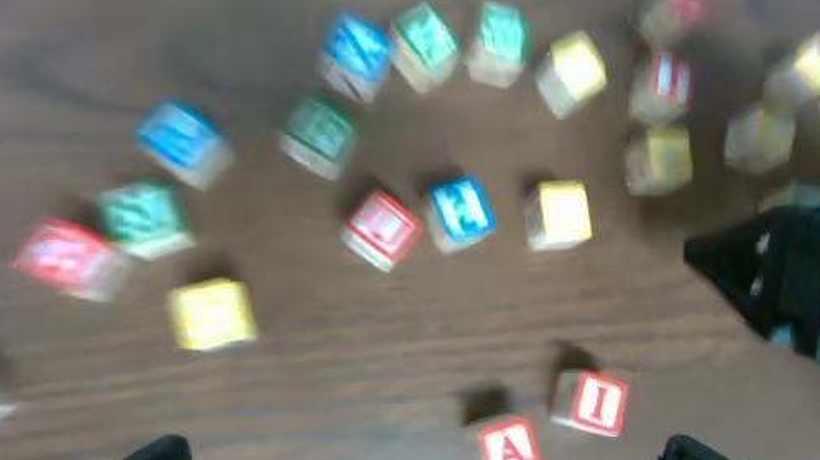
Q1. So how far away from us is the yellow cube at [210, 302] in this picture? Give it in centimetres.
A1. About 27.9 cm.

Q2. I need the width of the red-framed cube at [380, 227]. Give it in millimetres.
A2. About 37 mm.

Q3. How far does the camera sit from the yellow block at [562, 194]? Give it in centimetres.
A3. About 33.4 cm.

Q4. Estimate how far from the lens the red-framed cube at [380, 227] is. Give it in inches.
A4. About 12.0 in.

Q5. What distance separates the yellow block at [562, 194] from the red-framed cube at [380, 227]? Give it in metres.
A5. About 0.116 m.

